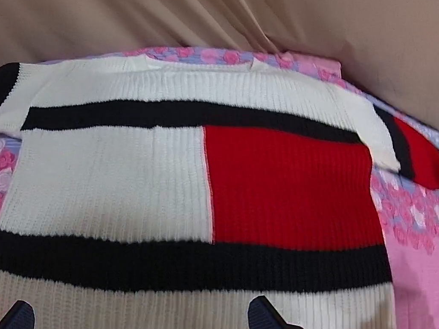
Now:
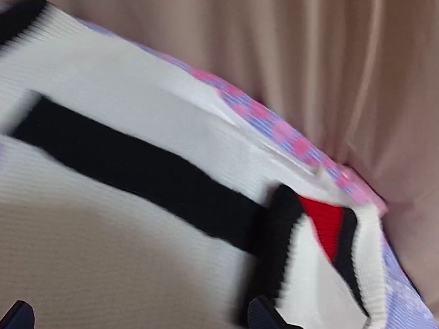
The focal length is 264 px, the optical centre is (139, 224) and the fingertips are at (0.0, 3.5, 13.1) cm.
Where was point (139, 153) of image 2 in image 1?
[99, 108]
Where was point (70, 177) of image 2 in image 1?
[65, 134]
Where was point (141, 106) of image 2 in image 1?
[91, 87]
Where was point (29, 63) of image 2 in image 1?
[21, 96]
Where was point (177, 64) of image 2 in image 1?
[113, 55]
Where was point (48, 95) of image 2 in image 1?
[36, 106]
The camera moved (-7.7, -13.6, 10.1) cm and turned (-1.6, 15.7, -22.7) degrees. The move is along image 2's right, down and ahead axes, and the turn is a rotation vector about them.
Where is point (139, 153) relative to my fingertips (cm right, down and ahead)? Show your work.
Same point in image 1: (99, 108)
Lens distortion: too large to triangulate
Depth: about 19.6 cm
Right of the camera: about -0.1 cm
Down from the camera: about -5.4 cm
Offset = (right, down, depth) - fingertips = (-0.1, -5.4, 19.6) - (0.0, 3.5, 13.1) = (-0.1, -8.9, 6.5) cm
Is that point where the fingertips would close? no
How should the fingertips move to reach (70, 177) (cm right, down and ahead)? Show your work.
Same point in image 1: (65, 134)
Lens distortion: too large to triangulate
Depth: about 16.9 cm
Right of the camera: about -4.6 cm
Down from the camera: about -3.2 cm
Offset = (right, down, depth) - fingertips = (-4.6, -3.2, 16.9) - (0.0, 3.5, 13.1) = (-4.6, -6.7, 3.8) cm
Is that point where the fingertips would close? no
